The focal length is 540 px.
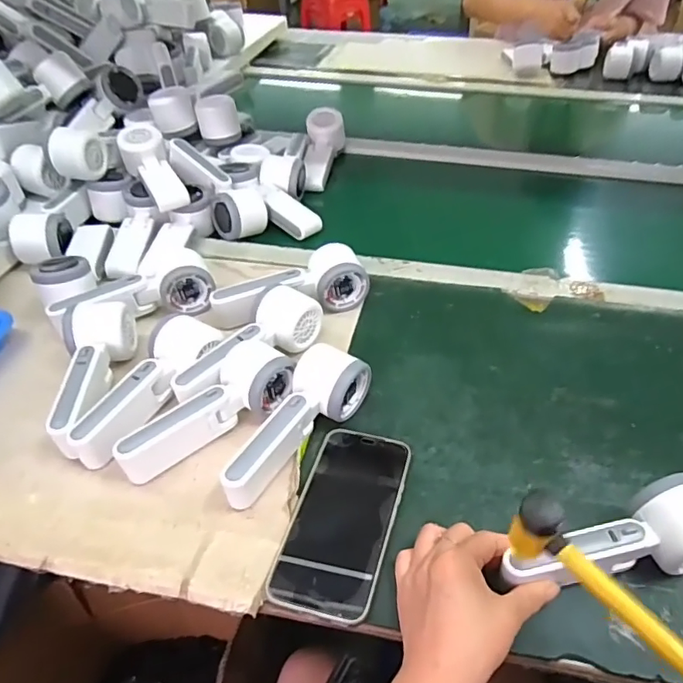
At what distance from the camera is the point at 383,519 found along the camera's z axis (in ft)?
1.322

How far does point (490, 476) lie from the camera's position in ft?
1.451

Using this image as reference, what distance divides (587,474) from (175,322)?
400 mm

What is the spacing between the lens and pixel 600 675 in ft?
1.068

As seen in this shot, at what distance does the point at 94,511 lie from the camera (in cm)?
43.6

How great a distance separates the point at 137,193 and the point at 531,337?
1.761 ft

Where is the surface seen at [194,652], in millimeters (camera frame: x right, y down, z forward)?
(-252, 537, 877)

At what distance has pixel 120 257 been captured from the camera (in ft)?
2.259

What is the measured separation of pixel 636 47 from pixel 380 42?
2.111ft

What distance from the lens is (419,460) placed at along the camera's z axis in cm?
46.2

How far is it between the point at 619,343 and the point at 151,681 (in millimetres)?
859

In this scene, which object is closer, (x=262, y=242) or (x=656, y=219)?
(x=262, y=242)

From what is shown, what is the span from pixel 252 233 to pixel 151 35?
0.592 metres

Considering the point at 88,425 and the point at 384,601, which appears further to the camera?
the point at 88,425

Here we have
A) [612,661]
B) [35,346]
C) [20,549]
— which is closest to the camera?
[612,661]

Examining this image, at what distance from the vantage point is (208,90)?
87.9cm

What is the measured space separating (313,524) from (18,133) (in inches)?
27.22

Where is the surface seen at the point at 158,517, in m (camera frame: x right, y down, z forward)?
(-0.147, 0.144, 0.426)

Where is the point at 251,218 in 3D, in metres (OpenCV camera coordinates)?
(-0.116, -0.154, 0.725)

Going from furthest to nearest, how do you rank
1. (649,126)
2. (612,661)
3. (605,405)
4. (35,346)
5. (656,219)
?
(649,126) → (656,219) → (35,346) → (605,405) → (612,661)

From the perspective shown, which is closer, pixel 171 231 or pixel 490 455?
pixel 490 455

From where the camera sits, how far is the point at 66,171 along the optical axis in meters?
0.724

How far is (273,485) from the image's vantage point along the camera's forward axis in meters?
0.444
